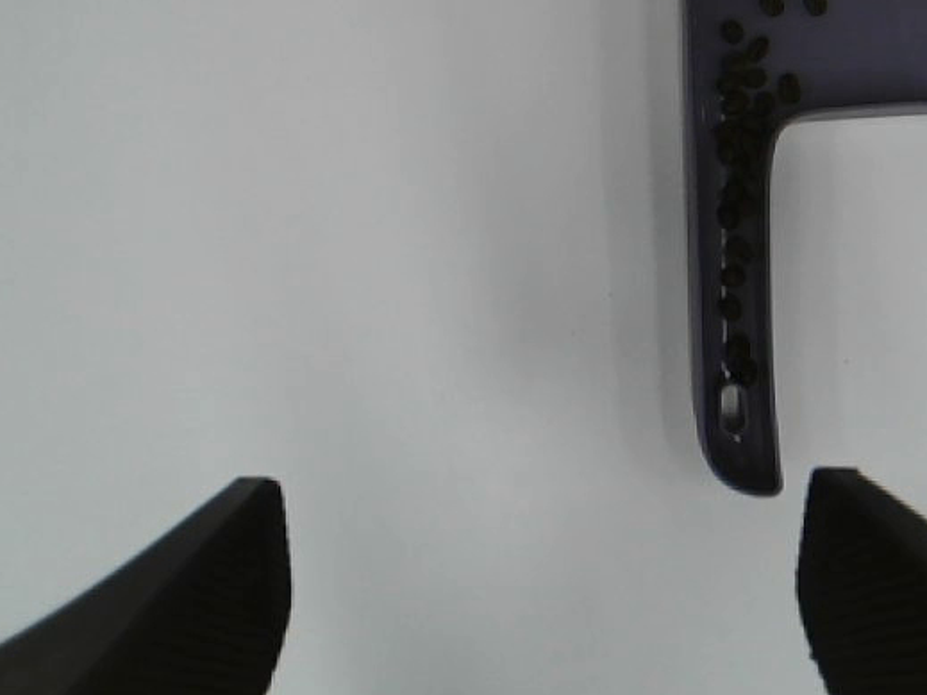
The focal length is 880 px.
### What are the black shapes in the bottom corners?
They are most likely the fingers of the gripper carrying the camera.

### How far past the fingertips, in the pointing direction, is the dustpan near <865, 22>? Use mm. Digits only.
255

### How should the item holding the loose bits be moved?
Keep it level and move it slowly so that nothing on it spills.

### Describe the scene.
A dark purplish object, partly out of frame, lies on a plain pale surface at the upper right, with many small dark bean-like pieces on it. Two black gripper fingers reach in from the bottom corners, and most of the surface is empty.

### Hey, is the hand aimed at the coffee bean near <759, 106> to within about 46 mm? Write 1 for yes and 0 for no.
0

